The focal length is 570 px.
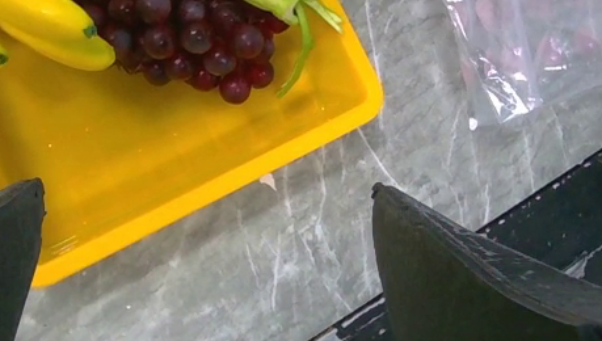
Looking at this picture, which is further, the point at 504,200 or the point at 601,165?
the point at 601,165

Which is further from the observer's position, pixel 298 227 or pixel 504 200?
pixel 504 200

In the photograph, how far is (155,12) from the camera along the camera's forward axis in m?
0.31

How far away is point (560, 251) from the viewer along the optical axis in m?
0.48

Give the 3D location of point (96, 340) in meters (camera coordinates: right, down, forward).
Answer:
(-0.130, 0.107, 0.352)

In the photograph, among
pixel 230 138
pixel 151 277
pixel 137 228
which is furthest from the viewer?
pixel 230 138

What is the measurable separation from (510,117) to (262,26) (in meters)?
0.24

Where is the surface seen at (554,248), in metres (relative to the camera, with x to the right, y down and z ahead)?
(0.198, 0.061, 0.482)

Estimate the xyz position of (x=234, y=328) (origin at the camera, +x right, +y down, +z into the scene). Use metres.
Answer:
(-0.046, 0.105, 0.385)

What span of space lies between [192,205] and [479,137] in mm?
255

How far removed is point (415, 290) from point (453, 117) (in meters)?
0.36

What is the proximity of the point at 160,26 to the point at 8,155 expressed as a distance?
129mm

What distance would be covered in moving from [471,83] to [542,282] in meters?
0.40

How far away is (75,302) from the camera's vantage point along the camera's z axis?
349 mm

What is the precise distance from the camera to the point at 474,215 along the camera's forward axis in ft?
1.51

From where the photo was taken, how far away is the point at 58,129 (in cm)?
35.1

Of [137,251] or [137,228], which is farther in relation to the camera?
[137,251]

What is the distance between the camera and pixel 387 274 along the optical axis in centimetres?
13.9

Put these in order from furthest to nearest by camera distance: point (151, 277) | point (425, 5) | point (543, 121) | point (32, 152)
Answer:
point (543, 121) > point (425, 5) > point (151, 277) > point (32, 152)

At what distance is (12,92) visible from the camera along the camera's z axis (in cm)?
34.2

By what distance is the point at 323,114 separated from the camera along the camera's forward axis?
40.1 cm

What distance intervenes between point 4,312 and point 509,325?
0.10m

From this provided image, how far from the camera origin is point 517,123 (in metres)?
0.48
